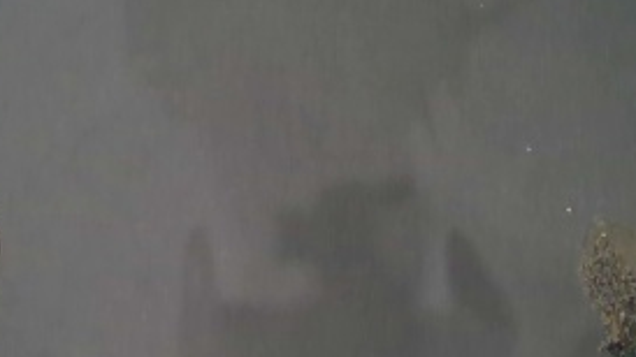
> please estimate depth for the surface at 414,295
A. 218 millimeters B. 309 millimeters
B
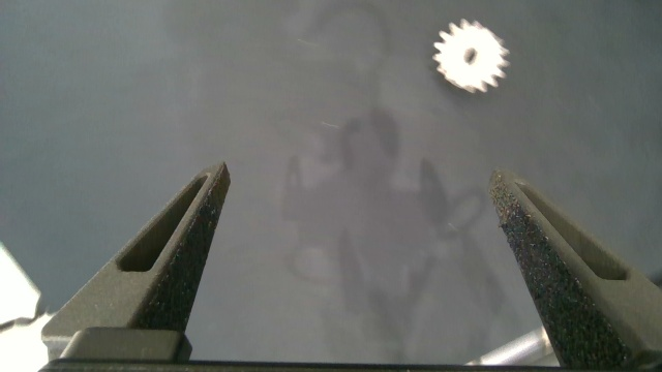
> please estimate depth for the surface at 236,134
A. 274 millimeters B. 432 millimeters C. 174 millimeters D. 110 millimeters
A
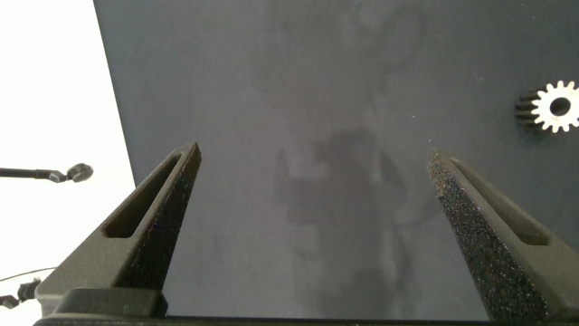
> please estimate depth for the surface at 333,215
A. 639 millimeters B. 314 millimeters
B
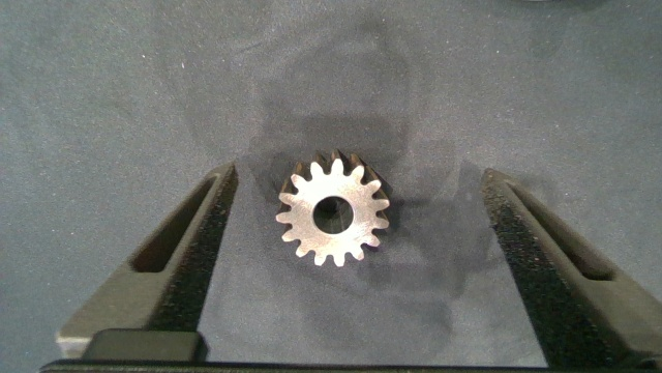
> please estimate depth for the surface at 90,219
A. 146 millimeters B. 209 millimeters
A
